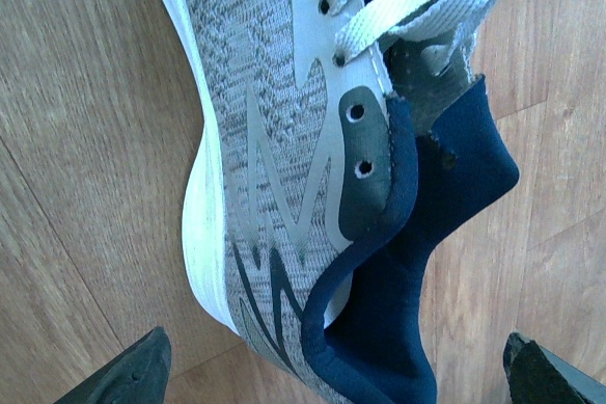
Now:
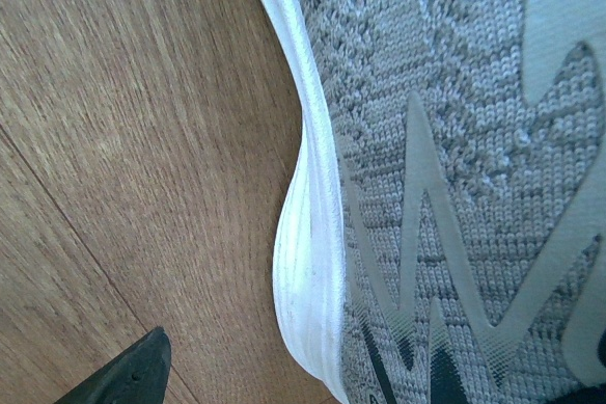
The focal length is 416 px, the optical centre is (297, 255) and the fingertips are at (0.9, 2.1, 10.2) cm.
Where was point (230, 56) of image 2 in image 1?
[152, 61]
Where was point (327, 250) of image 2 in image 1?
[213, 197]
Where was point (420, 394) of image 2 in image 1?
[265, 285]
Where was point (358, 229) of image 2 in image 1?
[227, 173]
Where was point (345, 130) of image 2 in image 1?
[216, 107]
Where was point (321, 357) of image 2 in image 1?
[213, 287]
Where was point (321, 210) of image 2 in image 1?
[210, 167]
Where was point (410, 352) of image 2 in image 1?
[258, 255]
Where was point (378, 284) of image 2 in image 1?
[238, 209]
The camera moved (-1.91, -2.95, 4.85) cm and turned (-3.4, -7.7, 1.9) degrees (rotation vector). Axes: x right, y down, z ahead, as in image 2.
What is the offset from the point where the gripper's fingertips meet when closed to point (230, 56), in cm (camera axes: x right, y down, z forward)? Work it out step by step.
Same point in image 1: (152, 61)
Lens distortion: small
Without the rotation = (152, 61) rotated by (3.4, 7.7, -1.9) degrees = (202, 42)
Disparity in x = 202 - 230 = -28 px
Pixels from centre = 202 - 297 = -95 px
Depth = (focal length * move right - pixels from centre * move ahead) / disparity = (416 * (-1.91) - (-95) * 4.85) / (-28) = (-794.56 - (-460.75)) / (-28) = -333.81 / (-28) = 11.9 cm
Right of the camera = (x - centre x) * depth / focal length = (230 - 297) * 11.9 / 416 = -1.9 cm
Down from the camera = (y - centre y) * depth / focal length = (56 - 255) * 11.9 / 416 = -5.7 cm
Offset = (right, down, depth) - fingertips = (-1.9, -5.7, 11.9) - (0.9, 2.1, 10.2) = (-2.8, -7.8, 1.7) cm
Would closing now pinch that exact spot? no
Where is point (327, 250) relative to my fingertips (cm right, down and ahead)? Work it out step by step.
Same point in image 1: (213, 197)
Lens distortion: small
Without the rotation = (213, 197) rotated by (3.4, 7.7, -1.9) degrees = (267, 175)
Disparity in y = 175 - 250 = -75 px
Pixels from centre = 175 - 255 = -80 px
Depth = (focal length * move down - pixels from centre * move ahead) / disparity = (416 * (-2.95) - (-80) * 4.85) / (-75) = (-1227.2 - (-388)) / (-75) = -839.2 / (-75) = 11.2 cm
Right of the camera = (x - centre x) * depth / focal length = (327 - 297) * 11.2 / 416 = 0.8 cm
Down from the camera = (y - centre y) * depth / focal length = (250 - 255) * 11.2 / 416 = -0.1 cm
Offset = (right, down, depth) - fingertips = (0.8, -0.1, 11.2) - (0.9, 2.1, 10.2) = (-0.1, -2.2, 1.0) cm
Would closing now pinch that exact spot? no
